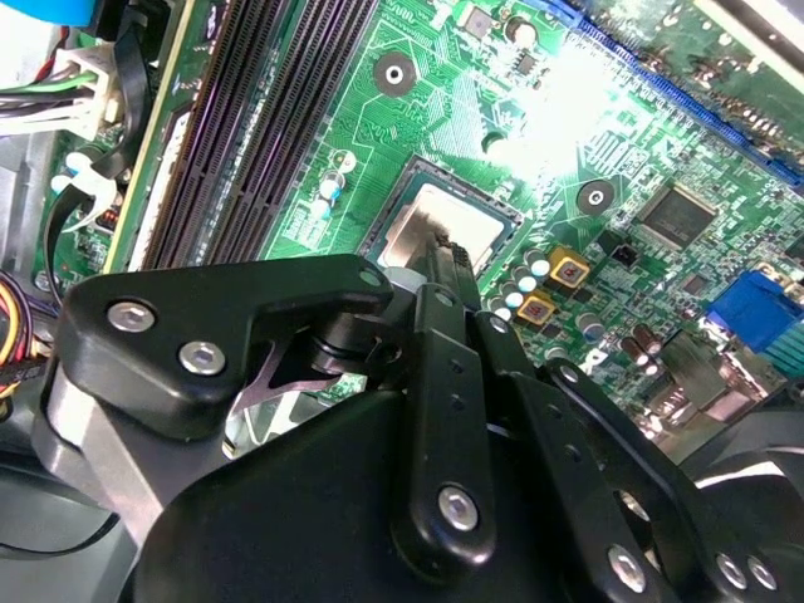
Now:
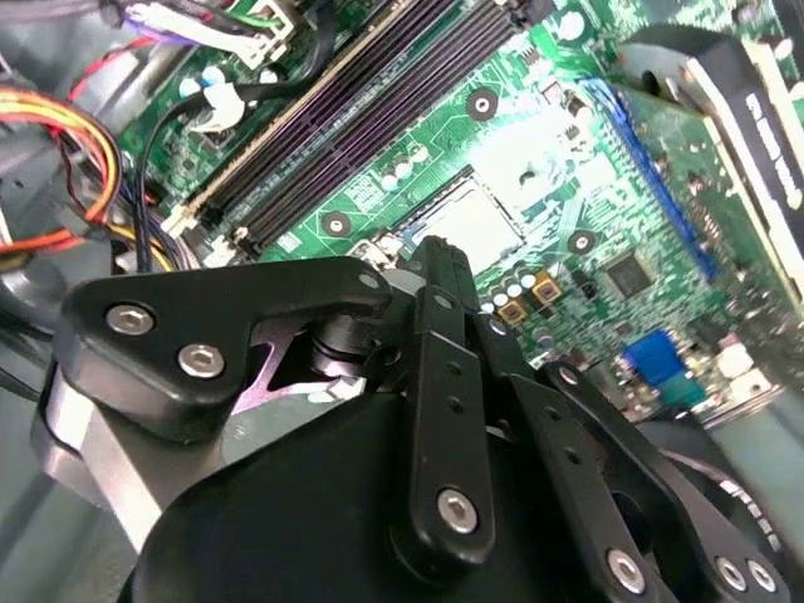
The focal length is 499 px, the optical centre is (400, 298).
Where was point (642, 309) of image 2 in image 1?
[713, 253]
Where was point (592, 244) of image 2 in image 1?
[611, 194]
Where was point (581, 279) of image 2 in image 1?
[609, 244]
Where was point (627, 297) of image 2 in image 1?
[685, 244]
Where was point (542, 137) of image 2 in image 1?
[488, 84]
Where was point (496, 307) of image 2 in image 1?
[514, 308]
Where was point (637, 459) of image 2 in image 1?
on the gripper
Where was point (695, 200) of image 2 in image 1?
[720, 94]
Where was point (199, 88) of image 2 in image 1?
[69, 180]
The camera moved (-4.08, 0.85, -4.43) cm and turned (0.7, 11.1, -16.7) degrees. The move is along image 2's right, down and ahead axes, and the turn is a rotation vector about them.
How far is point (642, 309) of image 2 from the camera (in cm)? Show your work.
In image 1: (713, 253)
Lens distortion: small
Corrected for the turn = (713, 253) rotated by (-0.7, -11.1, 16.7) degrees = (592, 333)
Disparity in x = 592 - 642 = -50 px
Pixels from centre = 592 - 400 = 192 px
Depth = (focal length * move right - pixels from centre * move ahead) / disparity = (499 * (-4.08) - 192 * (-4.43)) / (-50) = (-2035.92 - (-850.56)) / (-50) = -1185.36 / (-50) = 23.7 cm
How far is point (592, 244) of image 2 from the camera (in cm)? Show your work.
In image 1: (611, 194)
Lens distortion: small
Corrected for the turn = (611, 194) rotated by (-0.7, -11.1, 16.7) degrees = (524, 254)
Disparity in x = 524 - 592 = -68 px
Pixels from centre = 524 - 400 = 124 px
Depth = (focal length * move right - pixels from centre * move ahead) / disparity = (499 * (-4.08) - 124 * (-4.43)) / (-68) = (-2035.92 - (-549.32)) / (-68) = -1486.6 / (-68) = 21.9 cm
